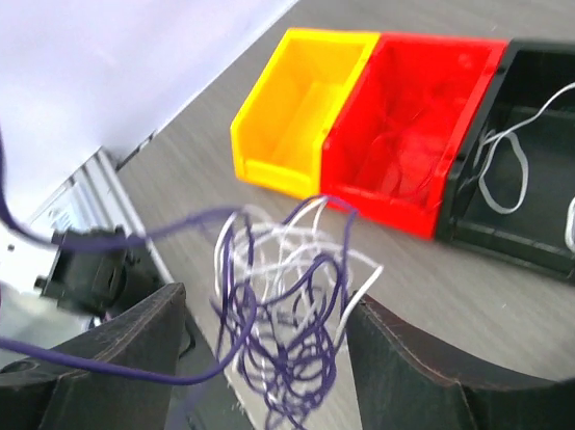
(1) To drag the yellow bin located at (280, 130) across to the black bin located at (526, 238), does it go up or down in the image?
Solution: down
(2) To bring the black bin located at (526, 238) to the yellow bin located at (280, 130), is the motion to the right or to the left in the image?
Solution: left
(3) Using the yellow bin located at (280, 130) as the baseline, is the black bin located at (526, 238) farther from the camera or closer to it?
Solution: closer
